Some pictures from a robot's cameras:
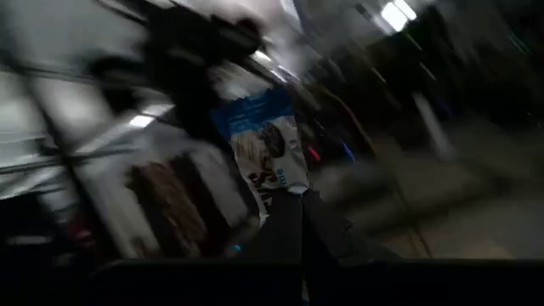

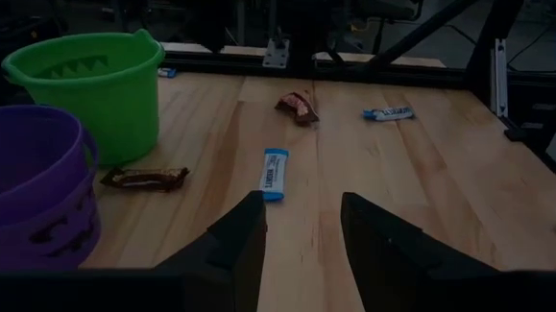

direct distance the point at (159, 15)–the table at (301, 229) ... 4107mm
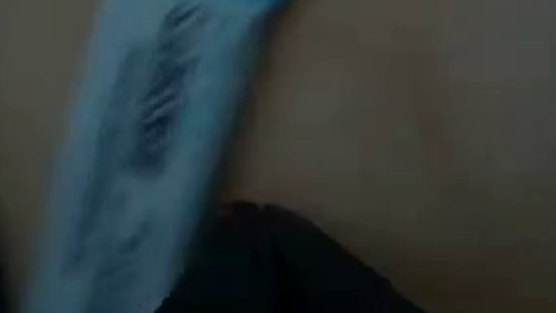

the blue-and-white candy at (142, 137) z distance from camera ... 114mm
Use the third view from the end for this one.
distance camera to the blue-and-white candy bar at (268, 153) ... 109mm
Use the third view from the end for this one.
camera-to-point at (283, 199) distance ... 97mm
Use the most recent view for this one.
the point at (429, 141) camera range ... 96mm
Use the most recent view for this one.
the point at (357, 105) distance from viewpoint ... 101mm
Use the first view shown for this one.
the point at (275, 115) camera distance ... 112mm
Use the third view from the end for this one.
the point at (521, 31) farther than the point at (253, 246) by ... 2979mm
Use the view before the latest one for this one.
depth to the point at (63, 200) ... 247mm
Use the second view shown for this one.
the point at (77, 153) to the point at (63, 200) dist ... 38mm
